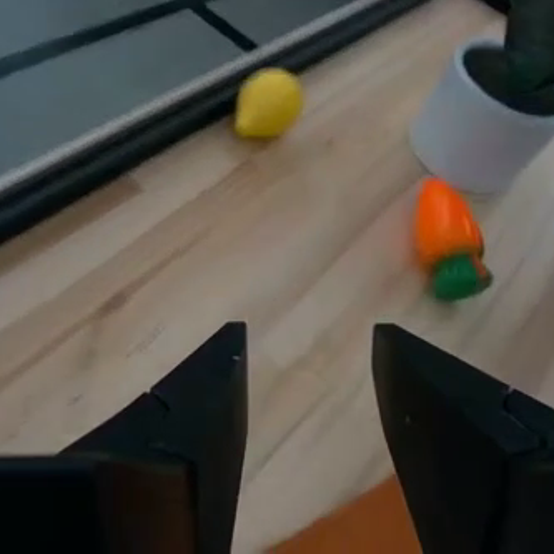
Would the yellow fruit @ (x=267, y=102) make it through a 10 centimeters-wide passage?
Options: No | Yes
Yes
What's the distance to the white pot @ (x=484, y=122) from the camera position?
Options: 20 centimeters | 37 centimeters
37 centimeters
